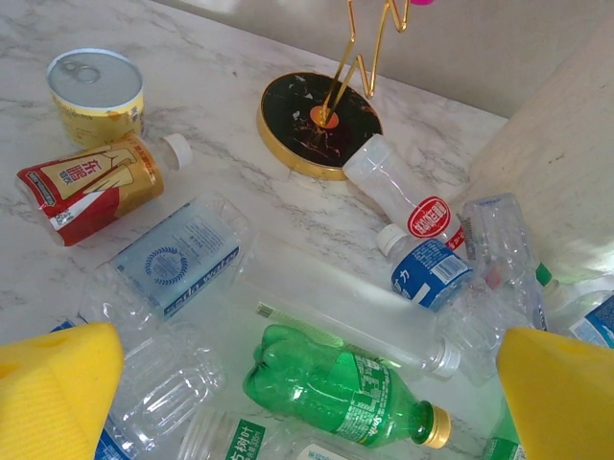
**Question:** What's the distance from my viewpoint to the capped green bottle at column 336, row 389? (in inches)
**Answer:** Depth: 10.3 inches.

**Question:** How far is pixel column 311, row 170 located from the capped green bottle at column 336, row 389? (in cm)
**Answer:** About 23.3 centimeters apart.

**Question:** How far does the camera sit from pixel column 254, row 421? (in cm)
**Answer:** It's roughly 27.7 centimeters from the lens.

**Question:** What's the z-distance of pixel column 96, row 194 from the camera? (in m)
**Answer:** I'd say 0.283 meters.

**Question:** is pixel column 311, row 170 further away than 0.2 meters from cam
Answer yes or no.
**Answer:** yes

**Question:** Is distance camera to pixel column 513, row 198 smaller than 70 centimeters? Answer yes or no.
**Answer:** yes

